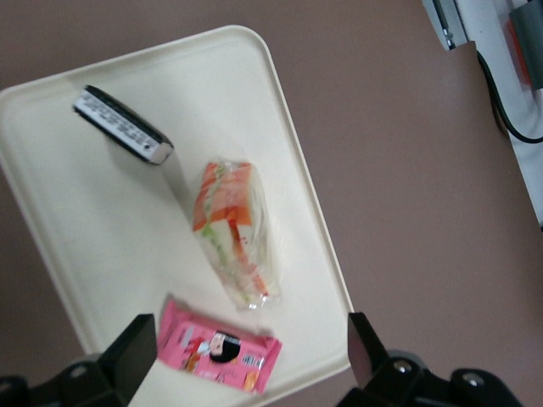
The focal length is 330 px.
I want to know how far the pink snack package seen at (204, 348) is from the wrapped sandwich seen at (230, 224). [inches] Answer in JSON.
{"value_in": 5.8}
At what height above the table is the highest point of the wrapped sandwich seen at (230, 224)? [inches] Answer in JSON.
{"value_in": 4.3}
